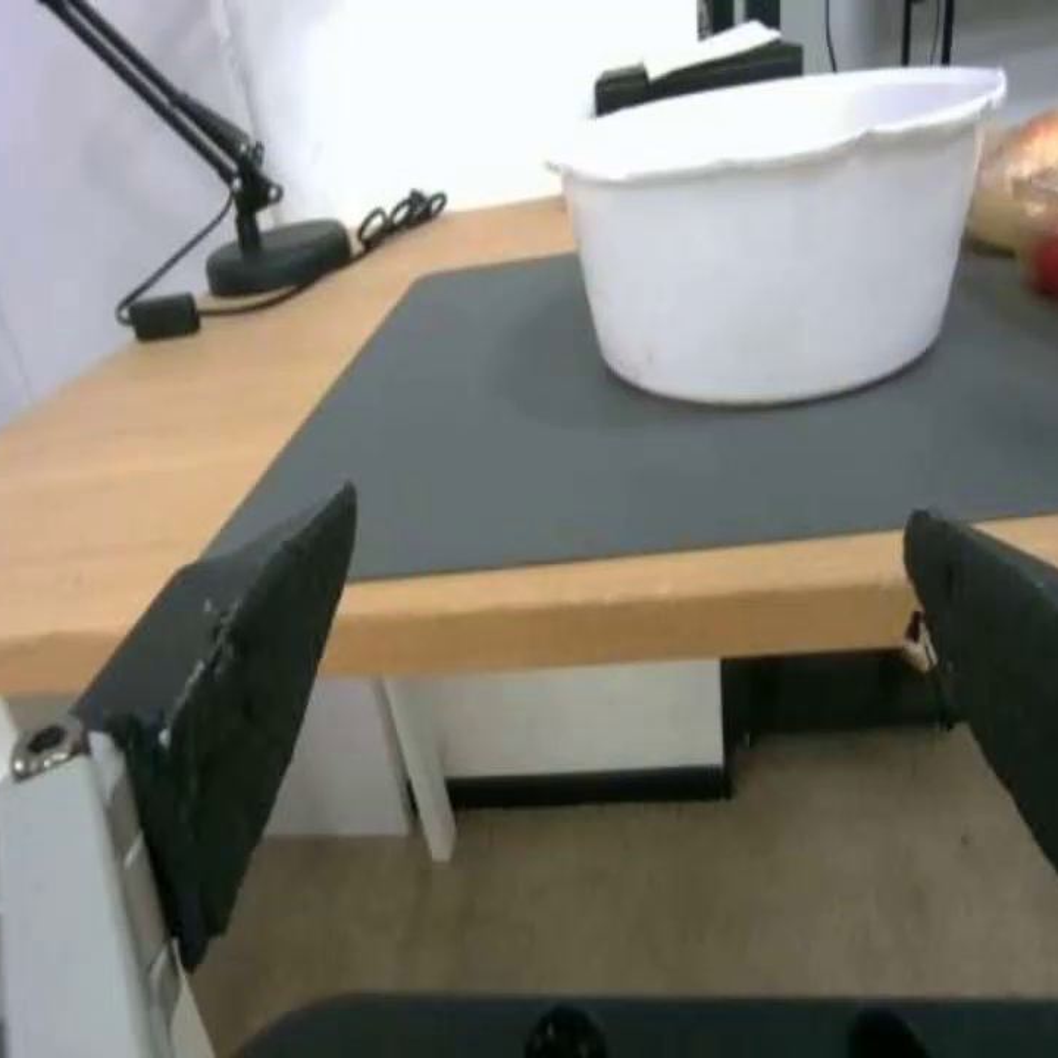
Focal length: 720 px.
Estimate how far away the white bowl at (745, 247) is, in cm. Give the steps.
True span ≈ 18.4 cm
Endpoints: (584, 275), (966, 209)
Apparent span = √((966 − 584)² + (275 − 209)²) = 388 px
Depth = focal length × true span / apparent span = 720 × 18.4 / 388 = 34.1 cm
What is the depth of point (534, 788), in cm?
127.3
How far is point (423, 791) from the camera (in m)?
1.179
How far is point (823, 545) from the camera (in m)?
0.280
